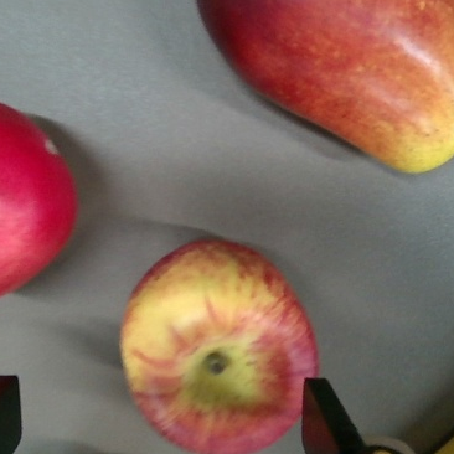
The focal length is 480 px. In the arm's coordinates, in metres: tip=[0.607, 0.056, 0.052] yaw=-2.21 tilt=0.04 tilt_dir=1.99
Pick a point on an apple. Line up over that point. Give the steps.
Apple: at (217, 364)
Going straight down, the gripper lands at: (161, 404)
Offset right in the picture ~ 0.019 m
Offset up in the picture ~ 0.014 m
Picture right, in the arm's axes = (cos(yaw), sin(yaw)) = (cos(-2.21), sin(-2.21)) = (-0.597, -0.803)
Picture up, in the arm's axes = (-sin(yaw), cos(yaw)) = (0.803, -0.597)
Move = offset right * picture right + offset up * picture up = 0.019 * (-0.597, -0.803) + 0.014 * (0.803, -0.597) = (0.000, -0.024) m
Target = tip + move = (0.607, 0.056) + (0.000, -0.024) = (0.607, 0.032) m
Distance to move = sqrt(0.000**2 + (-0.024)**2) = 0.024 m
Lined up before the move (within 0.02 m)? 0.024 >= 0.02, so no
